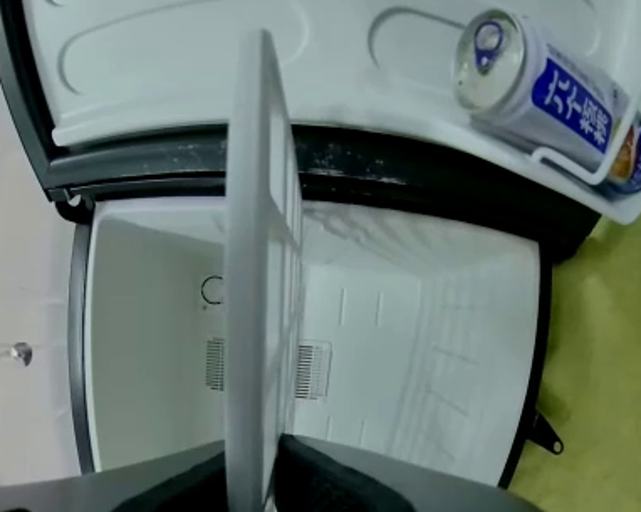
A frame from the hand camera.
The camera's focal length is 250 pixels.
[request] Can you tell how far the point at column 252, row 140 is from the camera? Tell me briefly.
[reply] Looks like 2.6 inches.
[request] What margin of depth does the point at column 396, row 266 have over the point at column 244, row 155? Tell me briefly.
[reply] The point at column 396, row 266 is 11.6 inches farther back.
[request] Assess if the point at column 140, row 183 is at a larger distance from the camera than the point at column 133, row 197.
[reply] No.
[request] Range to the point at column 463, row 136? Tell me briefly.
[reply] I'd say 4.9 inches.
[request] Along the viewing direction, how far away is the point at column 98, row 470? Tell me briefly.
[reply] 5.0 inches.
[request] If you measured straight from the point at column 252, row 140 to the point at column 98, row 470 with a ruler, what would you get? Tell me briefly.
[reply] Straight line: 12.3 inches.
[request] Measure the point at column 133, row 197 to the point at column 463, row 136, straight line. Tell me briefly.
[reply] Just about 9.3 inches.
